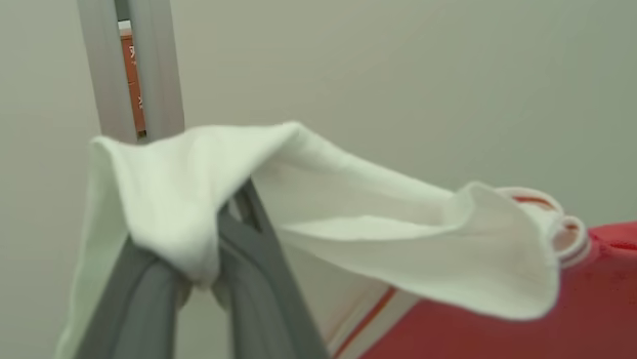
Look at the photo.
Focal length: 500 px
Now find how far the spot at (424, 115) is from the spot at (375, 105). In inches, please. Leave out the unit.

2.8

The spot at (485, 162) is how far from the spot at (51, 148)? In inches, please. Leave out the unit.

20.2

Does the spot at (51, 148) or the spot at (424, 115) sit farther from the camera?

spot at (424, 115)

